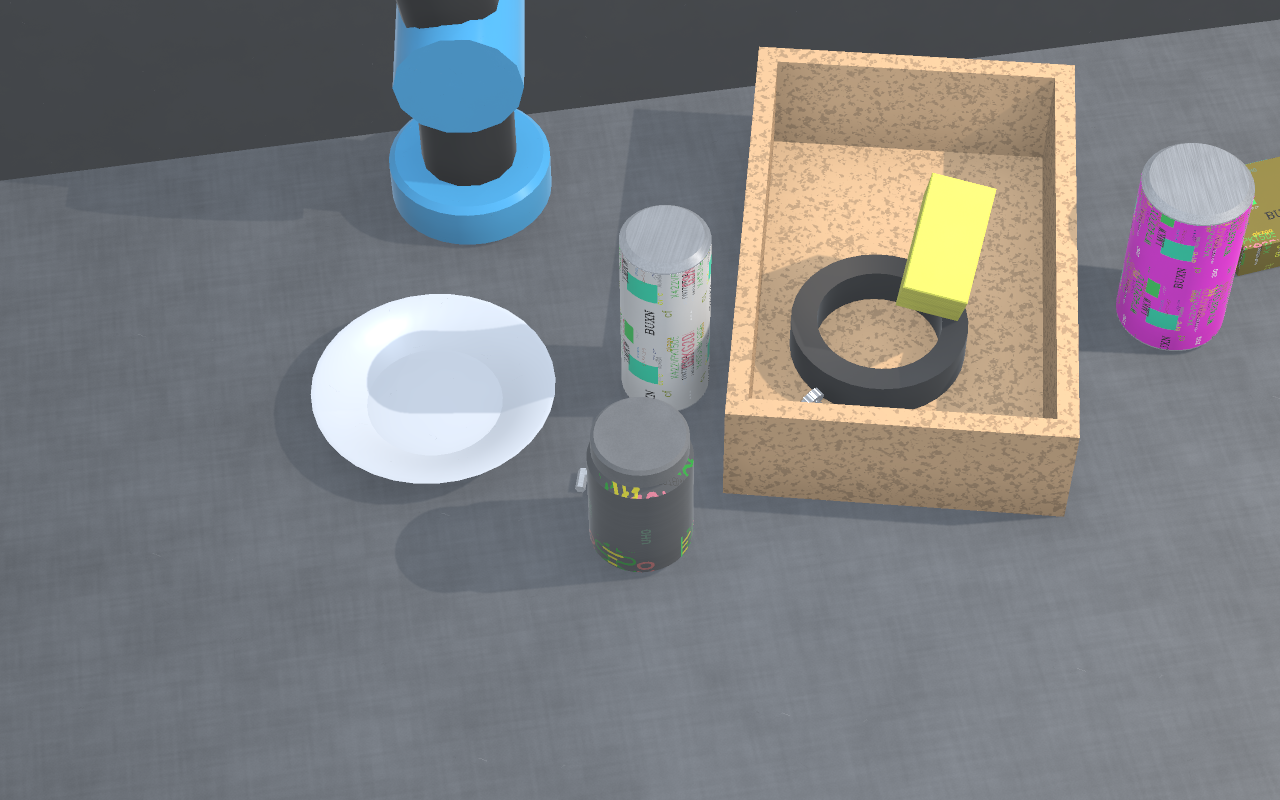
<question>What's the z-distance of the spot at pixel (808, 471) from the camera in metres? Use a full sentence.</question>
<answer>From the lens, the spot at pixel (808, 471) is about 1.54m away.</answer>
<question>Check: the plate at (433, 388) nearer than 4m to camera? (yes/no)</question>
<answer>Yes</answer>
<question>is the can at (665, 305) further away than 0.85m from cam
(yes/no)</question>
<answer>Yes</answer>
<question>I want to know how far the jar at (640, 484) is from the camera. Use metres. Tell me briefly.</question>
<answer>The jar at (640, 484) is at a depth of 1.46m.</answer>
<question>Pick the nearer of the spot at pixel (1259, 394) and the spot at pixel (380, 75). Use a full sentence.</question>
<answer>In the comparison between the spot at pixel (1259, 394) and the spot at pixel (380, 75), the closer to the camera is the spot at pixel (1259, 394).</answer>
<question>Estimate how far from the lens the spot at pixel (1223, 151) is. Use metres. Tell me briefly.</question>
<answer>The depth of the spot at pixel (1223, 151) is 1.56m.</answer>
